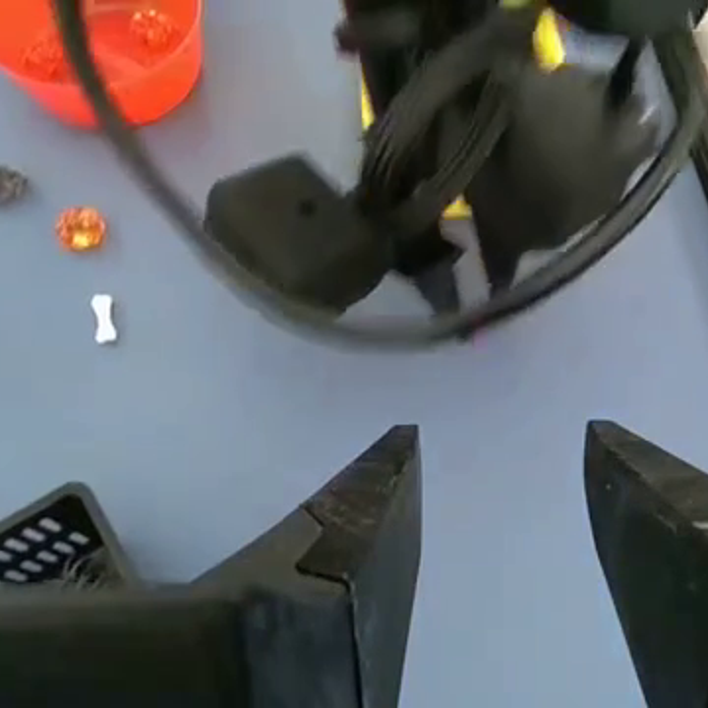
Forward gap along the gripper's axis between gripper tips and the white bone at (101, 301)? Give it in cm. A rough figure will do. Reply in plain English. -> To be level with the white bone at (101, 301), the gripper must still advance 22 centimeters.
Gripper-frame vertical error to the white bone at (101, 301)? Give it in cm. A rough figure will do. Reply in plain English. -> The gripper's vertical error to the white bone at (101, 301), expressed in its own frame, is 4 centimeters down.
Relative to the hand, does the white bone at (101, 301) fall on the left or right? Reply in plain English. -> To line up with the white bone at (101, 301), the gripper must shift left.
